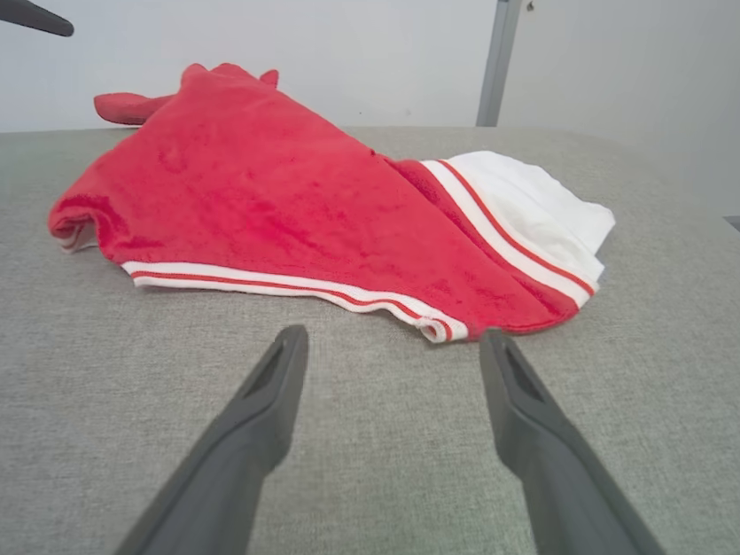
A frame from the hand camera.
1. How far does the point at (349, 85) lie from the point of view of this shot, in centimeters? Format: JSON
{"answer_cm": 56.8}
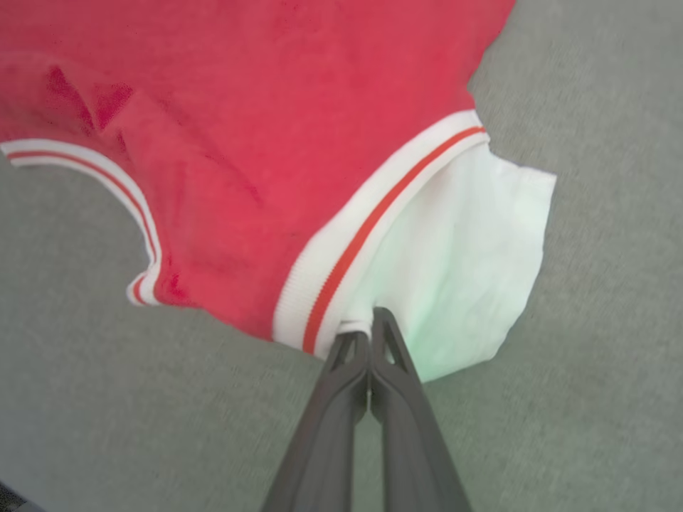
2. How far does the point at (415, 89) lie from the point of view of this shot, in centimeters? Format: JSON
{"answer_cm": 19.1}
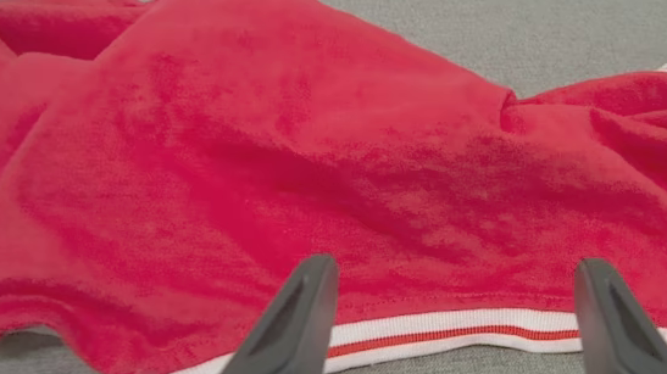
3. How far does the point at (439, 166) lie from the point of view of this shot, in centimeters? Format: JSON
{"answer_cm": 19.8}
